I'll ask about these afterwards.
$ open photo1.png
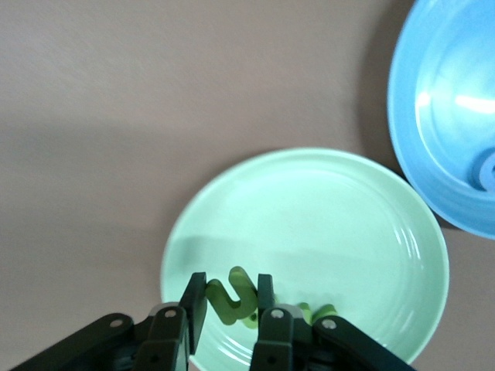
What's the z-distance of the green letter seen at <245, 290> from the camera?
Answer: 5.7 in
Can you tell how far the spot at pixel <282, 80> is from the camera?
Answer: 8.0 in
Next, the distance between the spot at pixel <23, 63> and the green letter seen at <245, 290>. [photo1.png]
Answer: 8.3 in
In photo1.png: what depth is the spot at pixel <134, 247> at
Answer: 9.0 in
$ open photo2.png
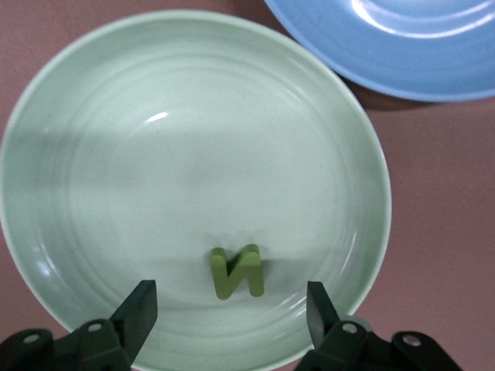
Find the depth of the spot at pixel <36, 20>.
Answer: 5.9 in
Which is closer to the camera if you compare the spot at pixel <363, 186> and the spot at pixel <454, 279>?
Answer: The spot at pixel <363, 186>
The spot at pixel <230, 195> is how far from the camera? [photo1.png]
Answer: 8.2 in
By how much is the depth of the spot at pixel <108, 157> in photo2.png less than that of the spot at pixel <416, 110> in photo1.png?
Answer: 1.3 in
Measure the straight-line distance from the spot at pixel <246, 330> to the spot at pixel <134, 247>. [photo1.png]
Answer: 4.3 in
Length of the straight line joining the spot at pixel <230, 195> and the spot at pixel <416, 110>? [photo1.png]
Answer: 5.4 in
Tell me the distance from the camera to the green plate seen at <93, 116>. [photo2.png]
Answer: 6.1 in
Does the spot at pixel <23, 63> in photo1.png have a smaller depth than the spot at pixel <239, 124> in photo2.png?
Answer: No
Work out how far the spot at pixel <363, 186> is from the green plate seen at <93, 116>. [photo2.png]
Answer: 5.7 in
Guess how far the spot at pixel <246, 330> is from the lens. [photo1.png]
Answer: 9.3 in
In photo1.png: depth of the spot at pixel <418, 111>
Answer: 7.7 in
